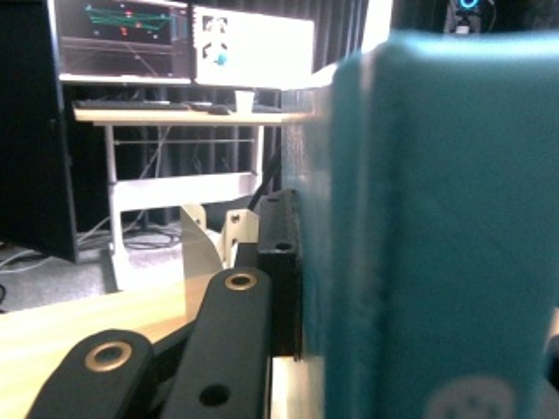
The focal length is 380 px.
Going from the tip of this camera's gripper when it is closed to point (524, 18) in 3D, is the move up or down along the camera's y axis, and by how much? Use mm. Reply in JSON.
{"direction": "up", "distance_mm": 657}

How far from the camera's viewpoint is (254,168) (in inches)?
83.93

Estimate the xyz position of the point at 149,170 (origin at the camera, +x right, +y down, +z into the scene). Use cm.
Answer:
(-72.7, -22.0, 211.2)

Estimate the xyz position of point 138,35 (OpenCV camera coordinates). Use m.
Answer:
(-0.665, -0.822, 1.781)

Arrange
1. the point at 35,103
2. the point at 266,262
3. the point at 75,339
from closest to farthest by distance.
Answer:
the point at 266,262 < the point at 75,339 < the point at 35,103

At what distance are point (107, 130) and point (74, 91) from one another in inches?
9.34

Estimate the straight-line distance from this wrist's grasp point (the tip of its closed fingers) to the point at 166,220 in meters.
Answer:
2.281

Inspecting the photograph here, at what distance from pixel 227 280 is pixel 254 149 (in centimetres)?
204.2

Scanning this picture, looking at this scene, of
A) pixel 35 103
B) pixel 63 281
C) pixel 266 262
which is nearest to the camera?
pixel 266 262

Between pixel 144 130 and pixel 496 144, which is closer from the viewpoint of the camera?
pixel 496 144

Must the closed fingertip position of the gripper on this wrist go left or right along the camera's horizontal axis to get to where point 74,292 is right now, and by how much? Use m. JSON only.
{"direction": "left", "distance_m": 0.891}

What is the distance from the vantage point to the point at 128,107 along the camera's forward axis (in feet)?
5.180

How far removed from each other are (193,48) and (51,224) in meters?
1.054

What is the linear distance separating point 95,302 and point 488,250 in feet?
1.732

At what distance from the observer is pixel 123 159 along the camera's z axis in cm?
202.6

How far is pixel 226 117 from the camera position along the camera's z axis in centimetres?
163.0

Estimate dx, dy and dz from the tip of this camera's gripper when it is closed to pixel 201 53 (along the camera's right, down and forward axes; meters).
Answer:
(-0.398, -0.790, 1.776)

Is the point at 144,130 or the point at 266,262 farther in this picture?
the point at 144,130

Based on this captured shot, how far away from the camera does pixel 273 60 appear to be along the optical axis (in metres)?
2.041

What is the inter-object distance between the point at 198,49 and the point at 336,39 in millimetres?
998

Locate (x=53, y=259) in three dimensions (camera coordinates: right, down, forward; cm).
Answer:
(-113.1, 24.8, 187.9)

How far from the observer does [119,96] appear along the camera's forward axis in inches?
72.02

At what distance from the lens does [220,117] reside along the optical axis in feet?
5.330

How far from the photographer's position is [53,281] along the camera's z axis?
5.527ft

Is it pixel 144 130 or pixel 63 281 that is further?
pixel 144 130

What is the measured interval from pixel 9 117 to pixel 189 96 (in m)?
0.825

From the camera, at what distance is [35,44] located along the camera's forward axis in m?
1.406
